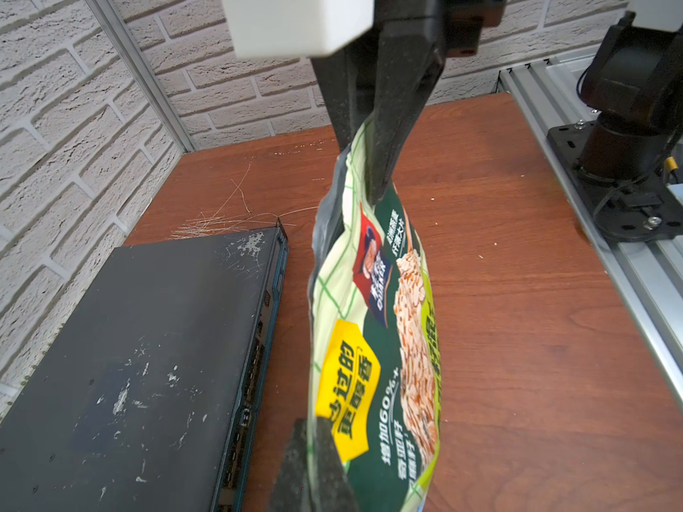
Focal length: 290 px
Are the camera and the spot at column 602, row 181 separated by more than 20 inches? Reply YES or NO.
NO.
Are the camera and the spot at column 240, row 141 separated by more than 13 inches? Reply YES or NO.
YES.
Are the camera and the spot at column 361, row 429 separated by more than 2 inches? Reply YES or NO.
YES.
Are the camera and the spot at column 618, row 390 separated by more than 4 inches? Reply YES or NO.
YES.
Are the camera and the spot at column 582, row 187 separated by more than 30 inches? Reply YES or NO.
NO.
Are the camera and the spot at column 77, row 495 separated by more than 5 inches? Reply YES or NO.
YES.
